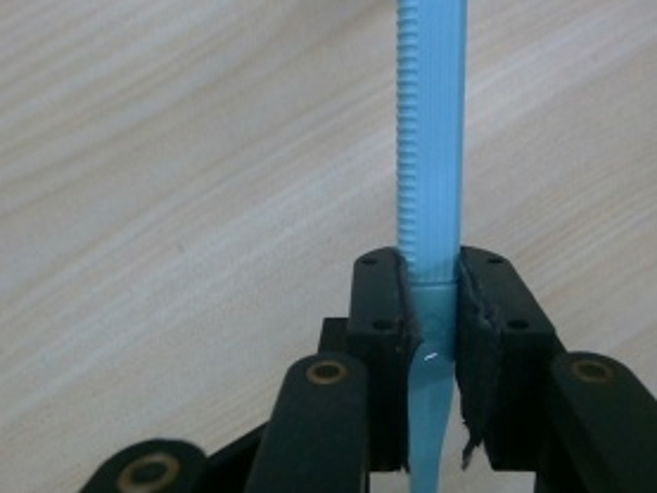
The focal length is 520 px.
Estimate the distance that separates the spot at pixel (245, 124) and the light blue plastic knife located at (430, 122).

About 4.2 inches

Estimate the distance that separates the spot at pixel (596, 93) and the spot at pixel (5, 304).

About 7.9 inches

Estimate the distance that separates the spot at pixel (470, 214) and the spot at pixel (416, 202).

About 3.4 inches

Estimate the distance that separates the spot at pixel (283, 79) and the spot at pixel (259, 280).

About 2.6 inches

